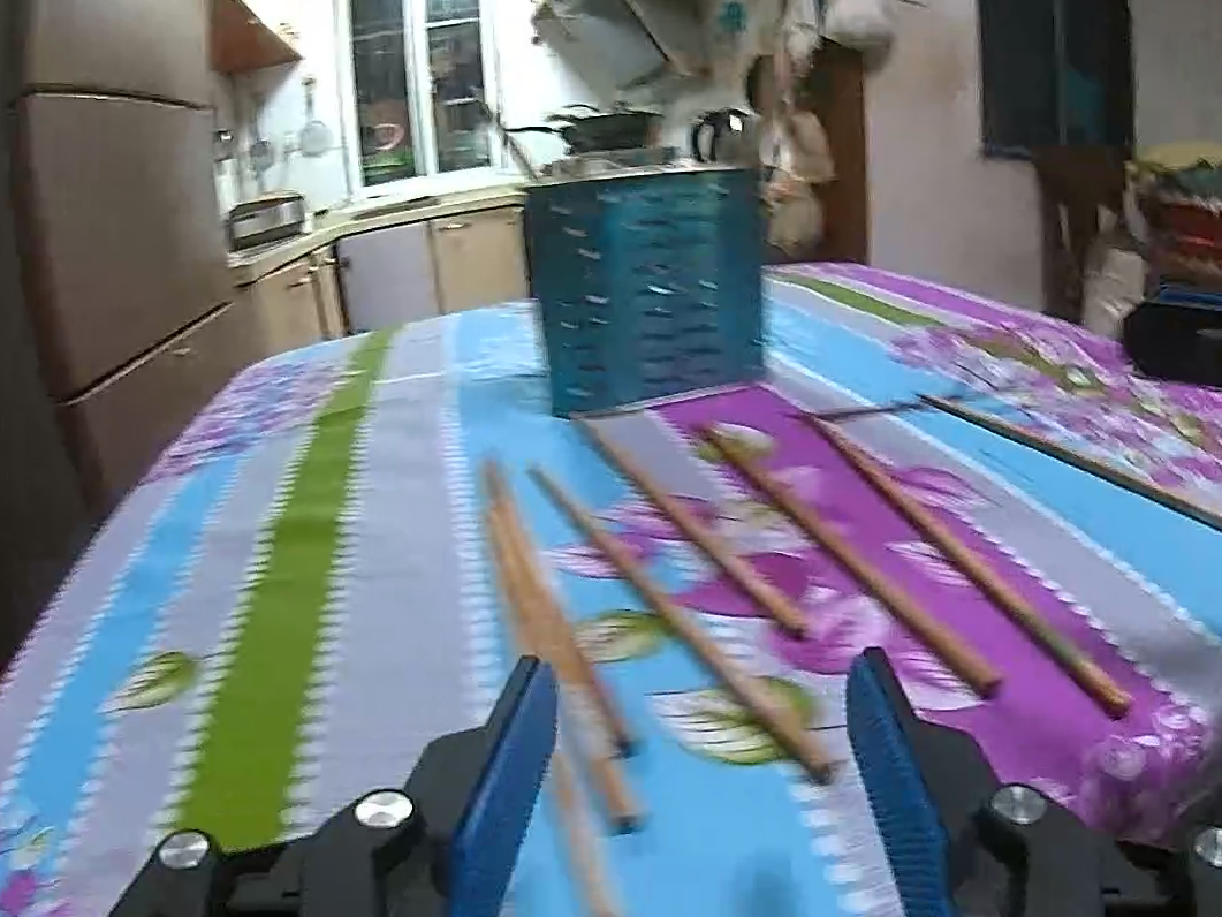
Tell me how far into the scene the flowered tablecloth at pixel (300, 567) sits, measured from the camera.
0.274 m

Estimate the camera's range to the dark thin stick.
0.299 m

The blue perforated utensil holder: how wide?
0.135 m

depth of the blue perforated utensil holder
0.381 m

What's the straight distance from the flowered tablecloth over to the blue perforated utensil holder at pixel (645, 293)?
0.231 m

